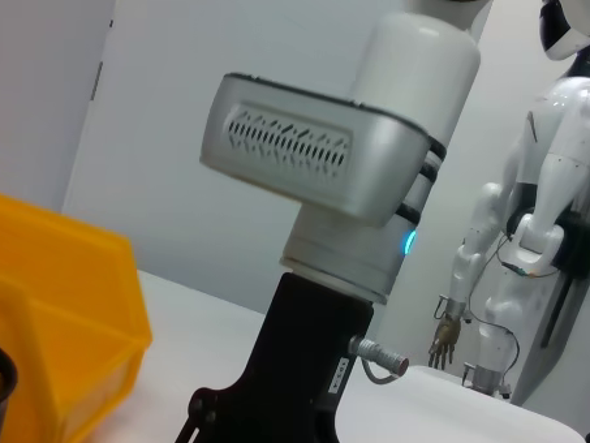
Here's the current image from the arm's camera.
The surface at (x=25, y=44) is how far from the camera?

From the lens, the surface at (x=25, y=44) is about 69.8 centimeters away.

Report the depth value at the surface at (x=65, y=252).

Along the camera's viewing axis, the surface at (x=65, y=252) is 51.7 centimeters out.

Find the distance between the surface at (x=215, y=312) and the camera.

From the lens, the surface at (x=215, y=312) is about 80.5 centimeters away.

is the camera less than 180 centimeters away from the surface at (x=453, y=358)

no

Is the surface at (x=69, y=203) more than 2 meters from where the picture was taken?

no

